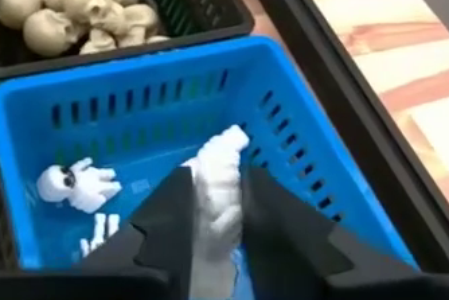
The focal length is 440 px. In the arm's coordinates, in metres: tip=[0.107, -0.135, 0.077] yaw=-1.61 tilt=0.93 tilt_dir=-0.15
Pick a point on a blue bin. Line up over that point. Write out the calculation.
Blue bin: pixel (311, 121)
Where the gripper would land: (221, 185)
Error right in the picture ≈ 0.043 m
Error up in the picture ≈ 0.039 m
Picture right, in the arm's axes = (cos(yaw), sin(yaw)) = (cos(-1.61), sin(-1.61)) = (-0.039, -0.999)
Picture up, in the arm's axes = (-sin(yaw), cos(yaw)) = (0.999, -0.039)
Move = error right × picture right + error up × picture up = 0.043 × (-0.039, -0.999) + 0.039 × (0.999, -0.039) = (0.037, -0.044) m
New position = tip + move = (0.107, -0.135) + (0.037, -0.044) = (0.144, -0.179) m
Length of the move = √(0.037² + (-0.044)²) = 0.057 m
Lined up before moving (within 0.02 m)? 0.057 ≥ 0.02, so no
